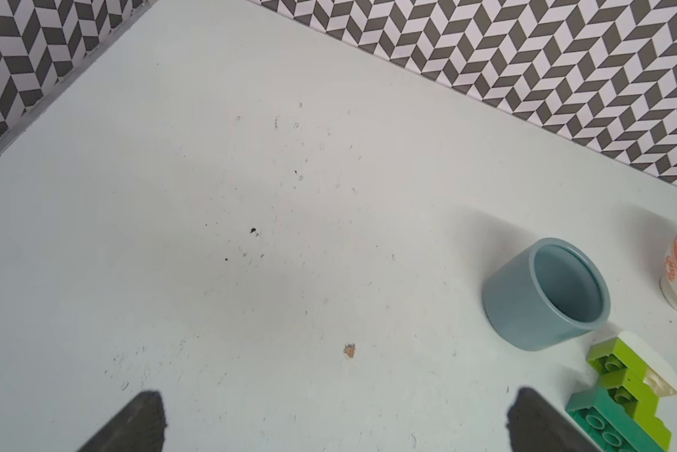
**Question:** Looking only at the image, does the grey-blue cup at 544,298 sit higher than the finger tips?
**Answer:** Yes

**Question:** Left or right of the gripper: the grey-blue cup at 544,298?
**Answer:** Right

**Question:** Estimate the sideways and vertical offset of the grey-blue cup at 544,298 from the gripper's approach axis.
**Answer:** 18.0 centimeters right, 13.1 centimeters down

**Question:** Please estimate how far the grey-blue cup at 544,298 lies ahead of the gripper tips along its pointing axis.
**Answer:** 17.5 centimeters

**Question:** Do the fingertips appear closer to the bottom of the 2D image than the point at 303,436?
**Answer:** No

